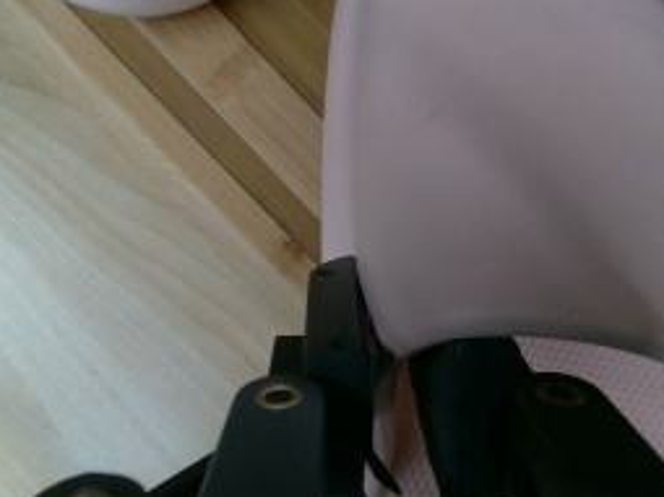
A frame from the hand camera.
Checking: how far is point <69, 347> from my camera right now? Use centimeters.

I'd estimate 33.0 cm.

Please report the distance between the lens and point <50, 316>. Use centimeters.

33.0 cm.

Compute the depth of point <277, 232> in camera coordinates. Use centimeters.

About 35.6 cm from the camera.

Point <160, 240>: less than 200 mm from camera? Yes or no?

no

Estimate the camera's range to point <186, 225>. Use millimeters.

Around 348 mm.

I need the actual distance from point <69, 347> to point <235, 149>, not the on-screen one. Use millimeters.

Roughly 154 mm.

